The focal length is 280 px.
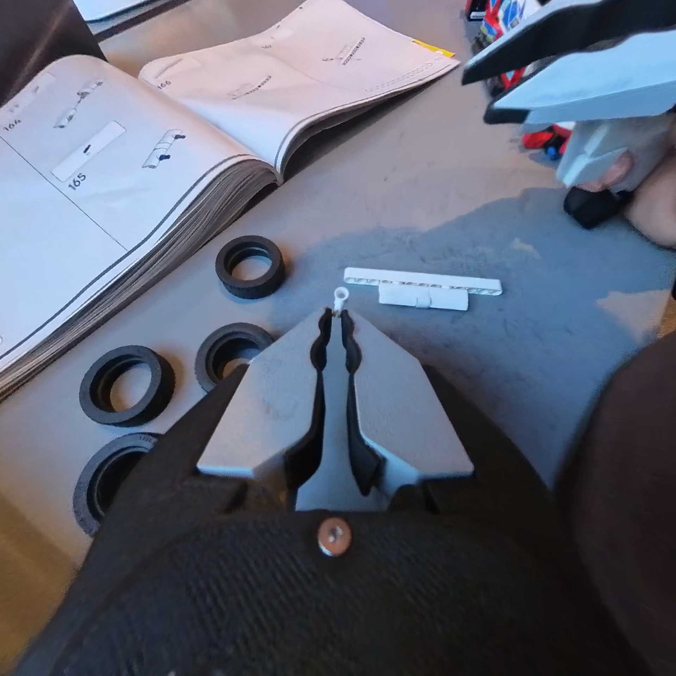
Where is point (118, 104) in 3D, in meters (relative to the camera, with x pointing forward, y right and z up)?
(0.205, -0.159, 0.169)

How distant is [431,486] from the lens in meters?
0.062

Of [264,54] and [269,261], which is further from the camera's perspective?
[264,54]

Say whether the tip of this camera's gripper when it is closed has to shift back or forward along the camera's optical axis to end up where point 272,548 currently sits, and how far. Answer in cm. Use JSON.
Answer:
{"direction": "back", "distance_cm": 10.4}

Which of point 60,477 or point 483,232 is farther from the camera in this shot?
point 483,232

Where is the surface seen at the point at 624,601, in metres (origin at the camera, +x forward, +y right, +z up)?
(0.127, 0.129, -0.118)

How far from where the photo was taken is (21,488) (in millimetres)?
142

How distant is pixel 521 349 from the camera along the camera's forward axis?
17.5 cm

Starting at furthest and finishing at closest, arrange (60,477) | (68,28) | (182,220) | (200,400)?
(68,28), (182,220), (60,477), (200,400)

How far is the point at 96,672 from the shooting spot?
0.121 feet

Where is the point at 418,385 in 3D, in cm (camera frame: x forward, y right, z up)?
(8.7, 2.5, -1.5)

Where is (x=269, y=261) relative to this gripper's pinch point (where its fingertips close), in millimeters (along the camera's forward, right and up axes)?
(47, -48, 39)

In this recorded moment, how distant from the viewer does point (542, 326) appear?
7.14 inches

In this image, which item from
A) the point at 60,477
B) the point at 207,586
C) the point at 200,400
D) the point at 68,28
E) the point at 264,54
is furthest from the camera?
the point at 264,54

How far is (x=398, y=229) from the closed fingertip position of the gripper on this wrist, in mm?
100

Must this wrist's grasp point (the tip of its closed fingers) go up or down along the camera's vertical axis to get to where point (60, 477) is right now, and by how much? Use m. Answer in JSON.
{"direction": "down", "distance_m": 0.086}

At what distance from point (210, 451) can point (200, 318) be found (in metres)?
0.133

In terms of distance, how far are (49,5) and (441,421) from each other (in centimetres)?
40.8

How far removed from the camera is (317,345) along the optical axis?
0.344ft

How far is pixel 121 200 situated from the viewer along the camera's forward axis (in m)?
0.181

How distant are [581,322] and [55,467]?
0.314 metres

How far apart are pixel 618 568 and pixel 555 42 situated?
235mm

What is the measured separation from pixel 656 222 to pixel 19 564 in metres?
0.408

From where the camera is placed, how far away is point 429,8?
0.351 metres

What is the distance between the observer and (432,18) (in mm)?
340

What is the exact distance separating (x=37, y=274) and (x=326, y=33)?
1.249 feet
